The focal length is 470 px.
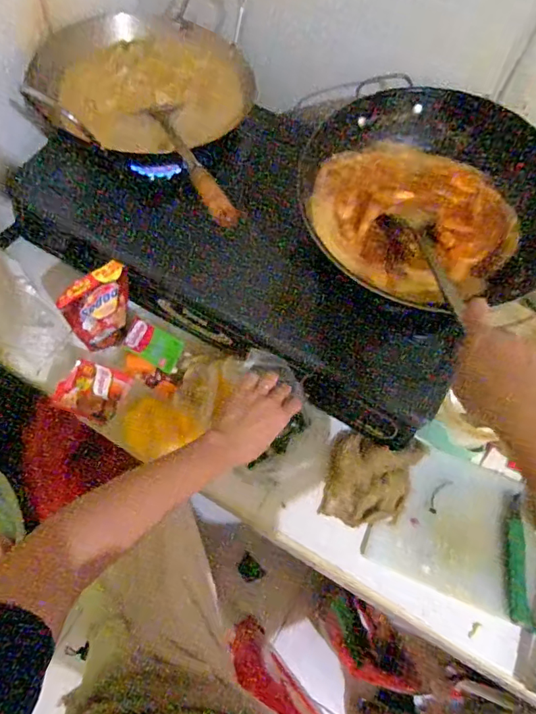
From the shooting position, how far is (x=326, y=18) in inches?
30.14

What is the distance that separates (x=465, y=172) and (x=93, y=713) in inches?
31.91

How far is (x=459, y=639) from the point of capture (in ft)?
1.95

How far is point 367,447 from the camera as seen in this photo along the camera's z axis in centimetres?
67.2

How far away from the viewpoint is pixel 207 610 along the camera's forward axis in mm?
568

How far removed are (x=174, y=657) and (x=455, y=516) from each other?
408mm

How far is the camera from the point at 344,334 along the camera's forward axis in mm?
682

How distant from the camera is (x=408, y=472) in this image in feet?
2.17

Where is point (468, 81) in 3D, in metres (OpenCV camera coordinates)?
(0.286, -0.389, 0.745)

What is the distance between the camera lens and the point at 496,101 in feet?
2.26

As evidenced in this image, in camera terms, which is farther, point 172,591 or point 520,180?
point 520,180

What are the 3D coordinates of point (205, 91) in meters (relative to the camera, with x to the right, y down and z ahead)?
(-0.095, -0.387, 0.745)

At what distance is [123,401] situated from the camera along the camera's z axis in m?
0.67

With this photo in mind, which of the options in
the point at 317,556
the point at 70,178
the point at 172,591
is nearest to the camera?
the point at 172,591

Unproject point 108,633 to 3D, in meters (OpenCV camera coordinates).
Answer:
(-0.192, 0.336, 0.529)

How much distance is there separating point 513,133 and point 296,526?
590 millimetres

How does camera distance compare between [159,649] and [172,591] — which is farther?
[172,591]

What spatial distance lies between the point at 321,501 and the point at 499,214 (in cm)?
45.6

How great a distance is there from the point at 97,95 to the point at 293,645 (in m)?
1.18

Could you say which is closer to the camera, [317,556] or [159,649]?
[159,649]

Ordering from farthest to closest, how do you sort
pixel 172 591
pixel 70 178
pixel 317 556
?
pixel 70 178
pixel 317 556
pixel 172 591

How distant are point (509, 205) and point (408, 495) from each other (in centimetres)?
41.0

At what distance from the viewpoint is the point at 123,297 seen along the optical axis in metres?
0.71
